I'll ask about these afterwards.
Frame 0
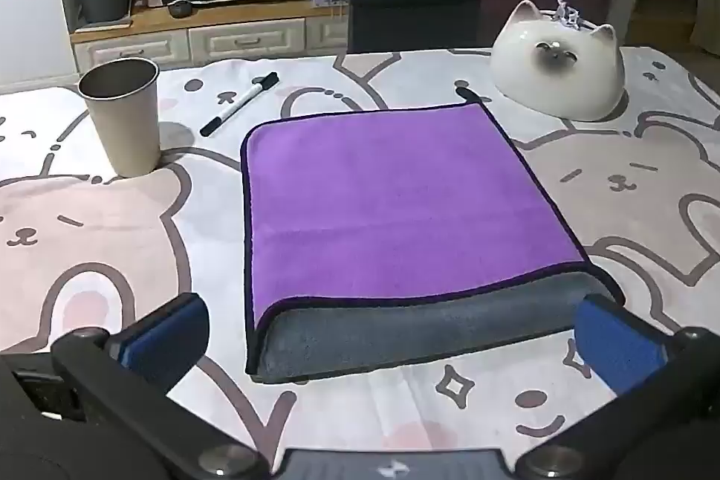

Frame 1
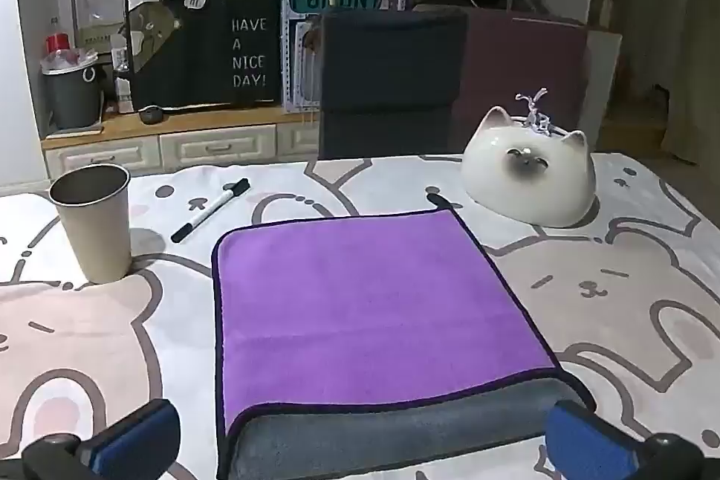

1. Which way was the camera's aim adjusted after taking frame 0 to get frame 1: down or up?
up
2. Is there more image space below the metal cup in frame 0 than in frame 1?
yes
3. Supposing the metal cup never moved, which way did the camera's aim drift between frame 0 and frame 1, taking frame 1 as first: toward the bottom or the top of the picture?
the bottom
